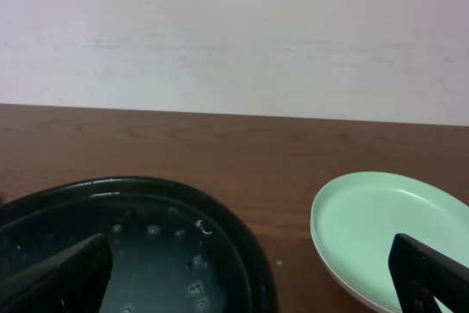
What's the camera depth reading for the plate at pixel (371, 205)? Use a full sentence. The plate at pixel (371, 205) has a depth from the camera of 0.340 m.
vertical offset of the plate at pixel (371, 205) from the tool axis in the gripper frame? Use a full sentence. The up/down move of the end effector in its own frame that lines it up with the plate at pixel (371, 205) is 0.125 m down.
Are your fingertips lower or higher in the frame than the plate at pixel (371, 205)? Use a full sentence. The fingertips are lower in the frame.
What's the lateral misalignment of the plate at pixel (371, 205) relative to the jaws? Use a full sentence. I need to move sideways to line up with the plate at pixel (371, 205), and the move is 0.150 m to the right.
